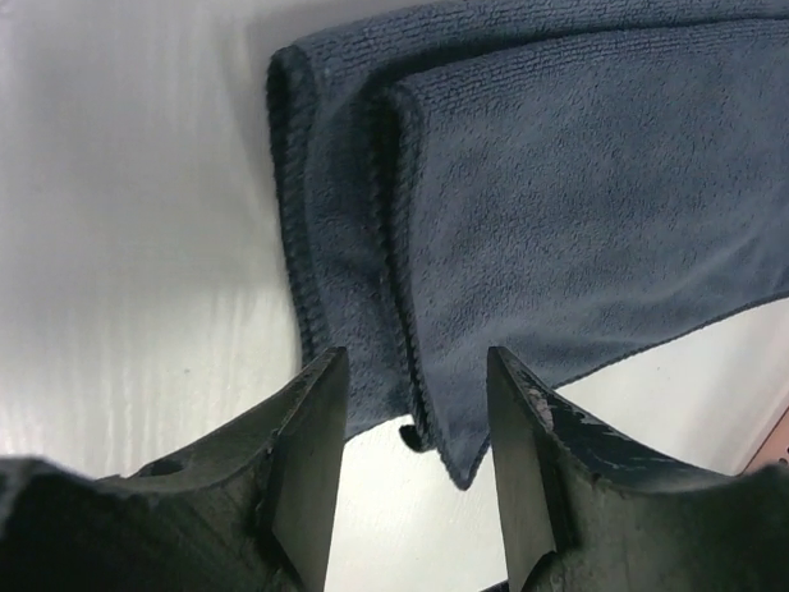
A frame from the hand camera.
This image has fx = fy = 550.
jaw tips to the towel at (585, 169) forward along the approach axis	6 centimeters.
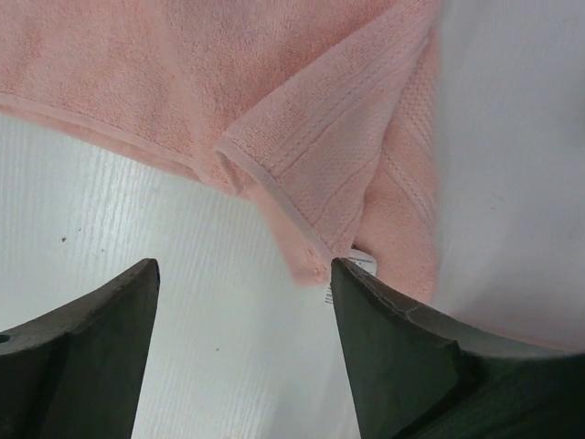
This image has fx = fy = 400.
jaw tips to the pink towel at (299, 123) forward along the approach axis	7 centimeters.
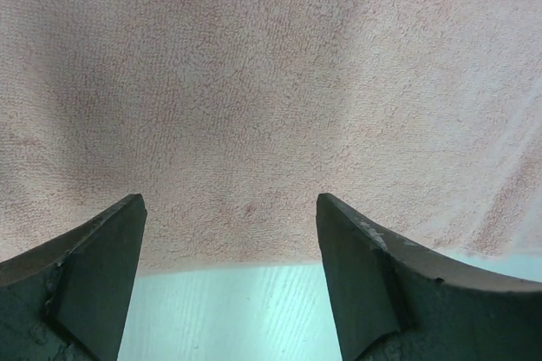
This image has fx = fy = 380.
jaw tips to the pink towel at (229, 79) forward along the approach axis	5 centimeters.
